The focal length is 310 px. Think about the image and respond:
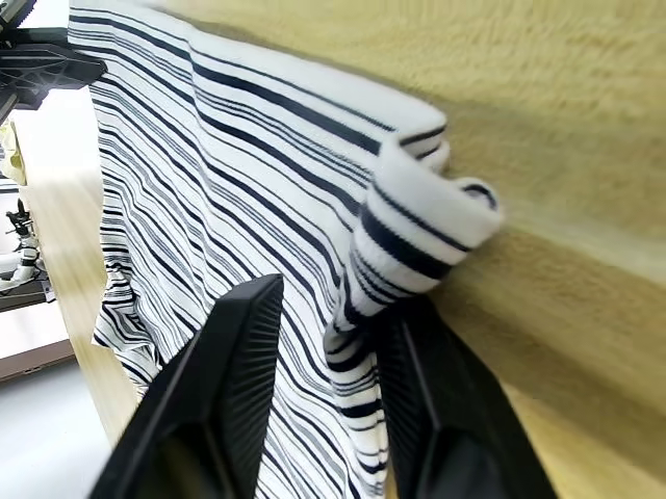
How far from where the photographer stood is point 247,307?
2.85 inches

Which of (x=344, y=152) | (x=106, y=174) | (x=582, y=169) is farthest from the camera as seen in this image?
(x=106, y=174)

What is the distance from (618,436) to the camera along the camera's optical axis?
6.4 centimetres

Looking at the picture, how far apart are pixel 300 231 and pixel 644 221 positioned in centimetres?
8.7

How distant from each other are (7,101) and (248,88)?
22.9cm

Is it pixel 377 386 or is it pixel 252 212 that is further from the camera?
pixel 252 212

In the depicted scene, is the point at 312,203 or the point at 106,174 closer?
the point at 312,203

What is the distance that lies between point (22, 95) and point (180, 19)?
0.16 m

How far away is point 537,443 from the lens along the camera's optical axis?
75 mm

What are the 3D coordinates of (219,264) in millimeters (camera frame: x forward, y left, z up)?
(167, 62, 1)

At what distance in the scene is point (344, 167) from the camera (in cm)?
8.5

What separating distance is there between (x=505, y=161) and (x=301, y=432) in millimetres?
138

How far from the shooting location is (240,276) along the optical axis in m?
0.15

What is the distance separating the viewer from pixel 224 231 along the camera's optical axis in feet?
0.50

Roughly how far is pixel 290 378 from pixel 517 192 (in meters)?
0.11

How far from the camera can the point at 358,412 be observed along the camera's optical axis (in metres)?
0.10

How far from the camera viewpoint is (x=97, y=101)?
23.8 centimetres

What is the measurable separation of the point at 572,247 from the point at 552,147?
0.02m

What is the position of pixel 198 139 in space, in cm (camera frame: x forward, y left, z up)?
(14.8, 6.5, 6.0)

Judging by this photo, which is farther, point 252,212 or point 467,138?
point 252,212

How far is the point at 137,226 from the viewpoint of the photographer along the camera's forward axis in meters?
0.24

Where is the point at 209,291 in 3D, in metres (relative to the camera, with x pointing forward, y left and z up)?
(0.185, 0.074, -0.014)

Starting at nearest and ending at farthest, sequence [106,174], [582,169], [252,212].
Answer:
[582,169] < [252,212] < [106,174]
